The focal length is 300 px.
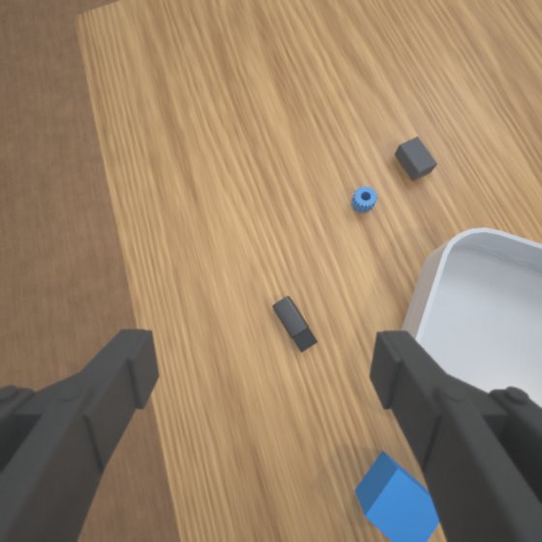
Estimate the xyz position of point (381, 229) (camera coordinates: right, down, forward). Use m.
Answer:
(0.130, -0.048, 0.353)

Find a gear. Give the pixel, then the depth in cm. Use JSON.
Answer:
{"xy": [365, 195], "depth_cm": 35.6}

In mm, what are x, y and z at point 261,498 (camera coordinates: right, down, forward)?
(-9, 225, 296)

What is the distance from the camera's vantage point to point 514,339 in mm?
310

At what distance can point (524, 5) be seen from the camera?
0.414 meters

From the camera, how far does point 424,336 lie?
31.8 cm

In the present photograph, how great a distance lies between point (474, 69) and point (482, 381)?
0.393 metres

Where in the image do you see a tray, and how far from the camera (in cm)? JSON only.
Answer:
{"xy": [482, 310], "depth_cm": 31.9}

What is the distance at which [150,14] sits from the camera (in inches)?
18.44

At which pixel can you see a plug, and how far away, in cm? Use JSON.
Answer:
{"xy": [294, 323], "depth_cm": 32.1}

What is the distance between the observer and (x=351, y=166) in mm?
376

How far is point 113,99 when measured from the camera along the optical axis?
0.434 metres

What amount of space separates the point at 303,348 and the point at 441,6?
20.23 inches

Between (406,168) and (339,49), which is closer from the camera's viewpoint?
(406,168)

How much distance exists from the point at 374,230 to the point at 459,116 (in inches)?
7.52

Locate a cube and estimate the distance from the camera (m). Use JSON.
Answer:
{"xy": [397, 502], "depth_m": 0.247}

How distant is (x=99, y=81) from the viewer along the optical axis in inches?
17.47

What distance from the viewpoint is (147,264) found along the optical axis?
367mm

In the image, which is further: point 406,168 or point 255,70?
point 255,70

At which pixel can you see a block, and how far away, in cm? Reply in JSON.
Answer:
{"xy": [415, 159], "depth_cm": 34.9}

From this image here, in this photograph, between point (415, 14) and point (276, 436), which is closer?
point (276, 436)

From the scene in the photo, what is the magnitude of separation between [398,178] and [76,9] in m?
2.062
